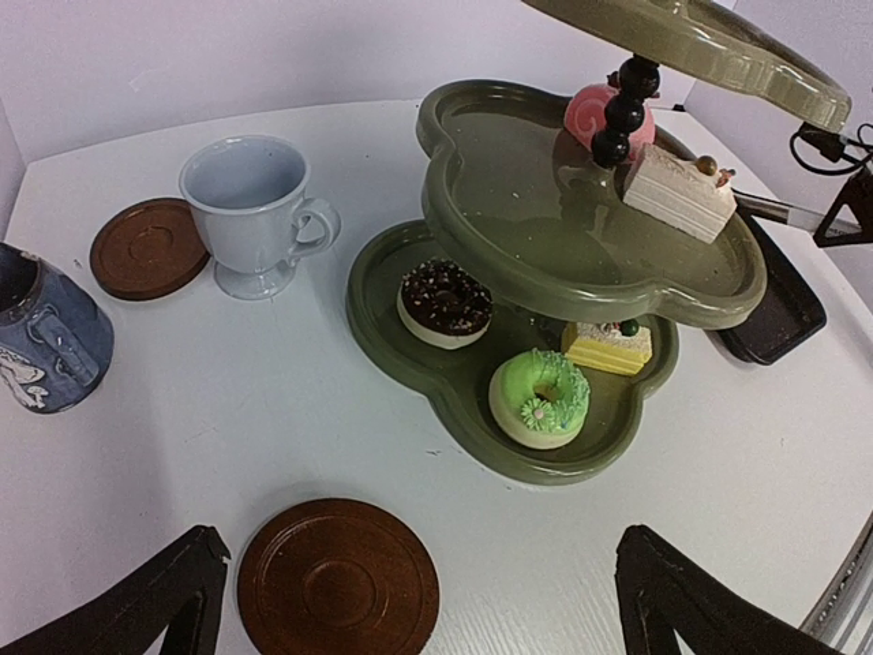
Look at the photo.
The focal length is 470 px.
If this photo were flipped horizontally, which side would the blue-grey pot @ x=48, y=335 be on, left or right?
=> right
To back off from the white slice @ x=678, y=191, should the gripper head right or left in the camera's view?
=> left
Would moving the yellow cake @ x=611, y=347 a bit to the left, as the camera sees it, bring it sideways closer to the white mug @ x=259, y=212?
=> yes
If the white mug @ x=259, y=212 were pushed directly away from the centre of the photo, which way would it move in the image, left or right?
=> left
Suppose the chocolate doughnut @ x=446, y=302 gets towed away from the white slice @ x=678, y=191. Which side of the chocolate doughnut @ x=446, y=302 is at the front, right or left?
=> left
